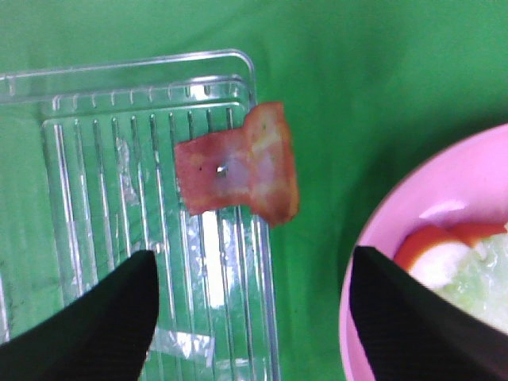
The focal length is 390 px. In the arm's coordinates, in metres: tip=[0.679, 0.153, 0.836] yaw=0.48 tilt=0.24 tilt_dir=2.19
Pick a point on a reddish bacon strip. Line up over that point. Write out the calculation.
Reddish bacon strip: at (239, 163)
Going straight down, the gripper lands at: (254, 206)
Error right in the picture ≈ -0.010 m
Error up in the picture ≈ 0.024 m
Picture right, in the arm's axes = (cos(yaw), sin(yaw)) = (cos(0.48), sin(0.48)) = (0.887, 0.462)
Picture up, in the arm's axes = (-sin(yaw), cos(yaw)) = (-0.462, 0.887)
Move = error right * picture right + error up * picture up = -0.010 * (0.887, 0.462) + 0.024 * (-0.462, 0.887) = (-0.020, 0.017) m
Goal = tip + move = (0.679, 0.153) + (-0.020, 0.017) = (0.659, 0.170) m
Distance to move = sqrt((-0.020)^2 + 0.017^2) = 0.026 m
Lined up before the move (within 0.02 m)? 0.026 >= 0.02, so no
